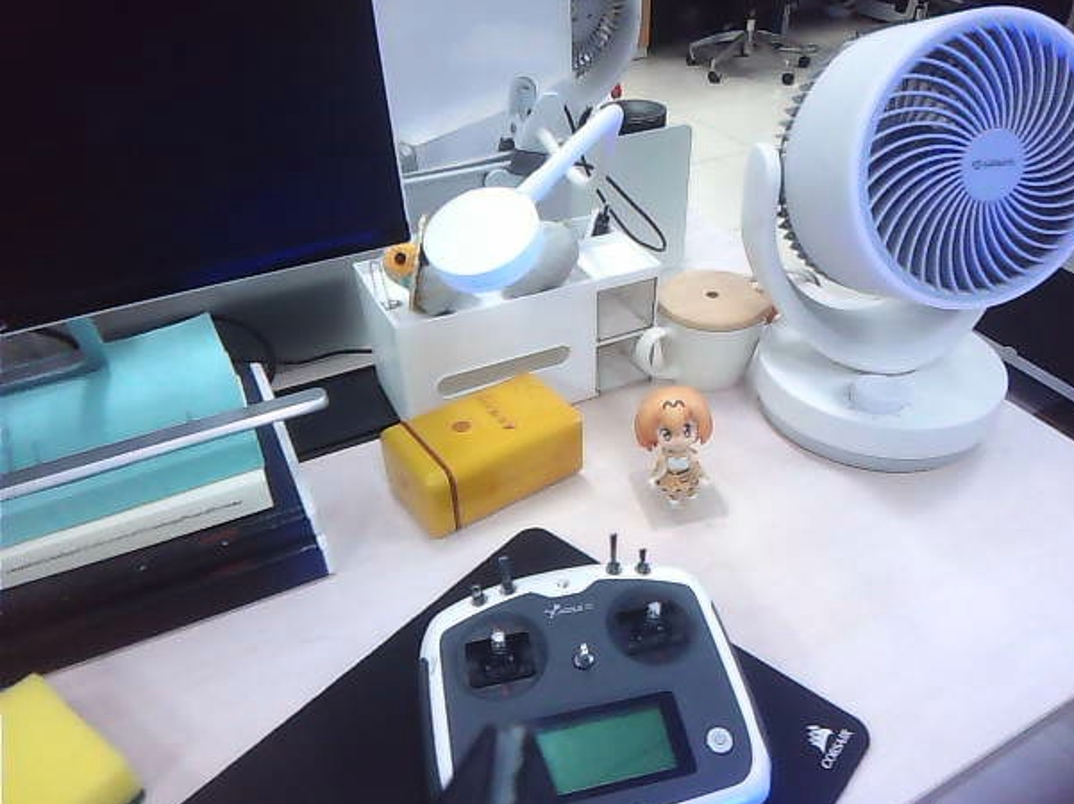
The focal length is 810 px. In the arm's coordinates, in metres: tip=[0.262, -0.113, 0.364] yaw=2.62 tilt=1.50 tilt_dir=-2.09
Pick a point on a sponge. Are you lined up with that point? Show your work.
Sponge: at (65, 781)
Where the gripper would land if lowered straight down: below the picture
Gap right in the picture ≈ -0.280 m
Gap up in the picture ≈ 0.188 m
Picture right, in the arm's axes = (cos(yaw), sin(yaw)) = (cos(2.62), sin(2.62)) = (-0.867, 0.498)
Picture up, in the arm's axes = (-sin(yaw), cos(yaw)) = (-0.498, -0.867)
Move = gap right * picture right + gap up * picture up = -0.280 * (-0.867, 0.498) + 0.188 * (-0.498, -0.867) = (0.149, -0.302) m
Target = tip + move = (0.262, -0.113) + (0.149, -0.302) = (0.411, -0.415) m
Length of the move = sqrt(0.149^2 + (-0.302)^2) = 0.337 m
Lined up (within 0.02 m)? 0.337 >= 0.02, so no
